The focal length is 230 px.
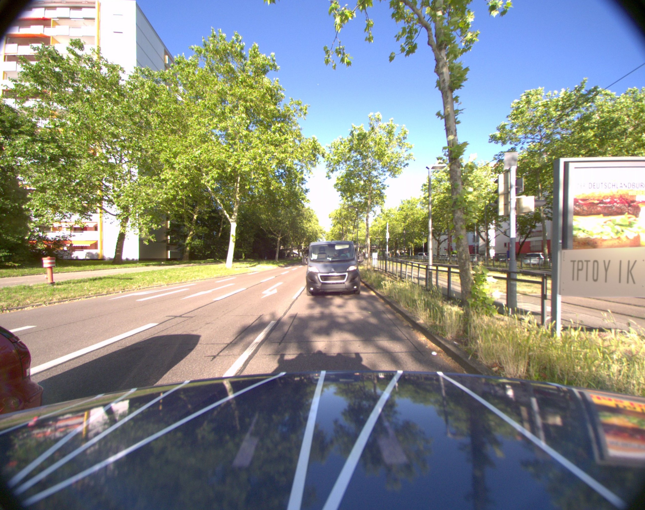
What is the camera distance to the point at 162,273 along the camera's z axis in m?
16.2

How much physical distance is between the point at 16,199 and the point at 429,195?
23610mm

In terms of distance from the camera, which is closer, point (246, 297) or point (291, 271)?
point (246, 297)

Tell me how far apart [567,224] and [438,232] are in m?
51.0

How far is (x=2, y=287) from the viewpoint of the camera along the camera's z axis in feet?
32.8

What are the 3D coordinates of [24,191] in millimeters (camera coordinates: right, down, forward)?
(-19071, -4218, 14433)

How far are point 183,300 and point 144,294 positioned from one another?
3.19m

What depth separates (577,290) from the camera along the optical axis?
3158mm

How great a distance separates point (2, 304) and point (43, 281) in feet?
19.3

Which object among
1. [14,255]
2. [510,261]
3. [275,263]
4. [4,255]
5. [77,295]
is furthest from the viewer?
[275,263]

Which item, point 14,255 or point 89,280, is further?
point 14,255

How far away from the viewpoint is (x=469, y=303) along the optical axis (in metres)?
4.11

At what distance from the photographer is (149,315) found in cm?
698

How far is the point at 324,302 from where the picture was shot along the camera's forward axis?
7984 millimetres

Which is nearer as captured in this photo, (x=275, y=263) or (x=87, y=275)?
(x=87, y=275)

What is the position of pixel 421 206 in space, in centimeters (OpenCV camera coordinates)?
(2023, -1054, 4706)

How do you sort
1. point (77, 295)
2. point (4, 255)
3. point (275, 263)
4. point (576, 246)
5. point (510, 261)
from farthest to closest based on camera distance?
point (275, 263), point (4, 255), point (77, 295), point (510, 261), point (576, 246)

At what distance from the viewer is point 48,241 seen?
50.0 ft

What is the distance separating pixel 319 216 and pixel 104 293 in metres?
57.7

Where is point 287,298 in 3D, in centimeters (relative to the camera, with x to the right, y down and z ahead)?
(-145, 165, 908)

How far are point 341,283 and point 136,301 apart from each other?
27.1 ft

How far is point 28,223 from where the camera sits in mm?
14237

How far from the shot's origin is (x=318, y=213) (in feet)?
257
